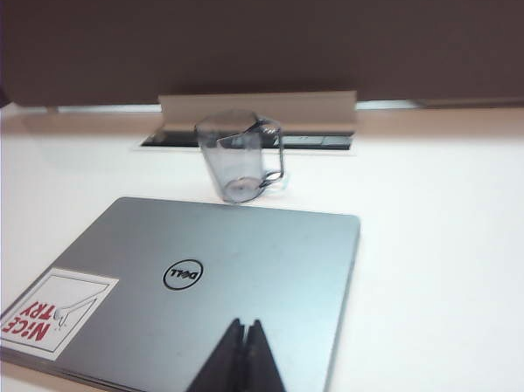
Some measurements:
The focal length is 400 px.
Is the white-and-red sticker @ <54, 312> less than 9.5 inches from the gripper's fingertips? nope
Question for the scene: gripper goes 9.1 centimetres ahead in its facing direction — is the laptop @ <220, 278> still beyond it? yep
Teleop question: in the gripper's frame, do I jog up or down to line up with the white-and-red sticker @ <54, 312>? down
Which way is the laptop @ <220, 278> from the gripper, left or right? left
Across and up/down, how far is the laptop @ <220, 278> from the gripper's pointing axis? left by 2.3 inches / down by 7.9 inches
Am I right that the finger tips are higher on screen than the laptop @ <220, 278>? nope
